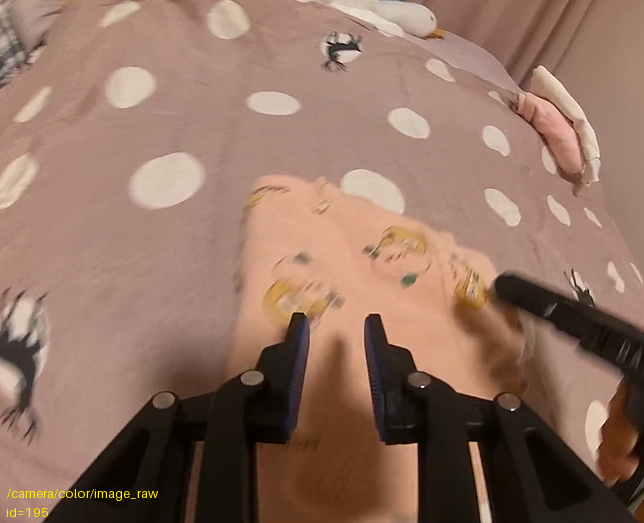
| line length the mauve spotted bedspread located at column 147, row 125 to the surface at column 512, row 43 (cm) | 148.9 |
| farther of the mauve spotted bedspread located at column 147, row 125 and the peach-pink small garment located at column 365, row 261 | mauve spotted bedspread |
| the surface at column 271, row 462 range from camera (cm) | 11.0 |
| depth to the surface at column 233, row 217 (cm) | 21.9 |
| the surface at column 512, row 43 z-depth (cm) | 86.8 |
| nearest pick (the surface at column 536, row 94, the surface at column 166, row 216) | surface at column 166, row 216 |
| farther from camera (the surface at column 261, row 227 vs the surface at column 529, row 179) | surface at column 529, row 179 |
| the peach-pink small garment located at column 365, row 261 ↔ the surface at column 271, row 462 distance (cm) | 13.2 |
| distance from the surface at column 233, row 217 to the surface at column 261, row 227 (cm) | 5.3 |
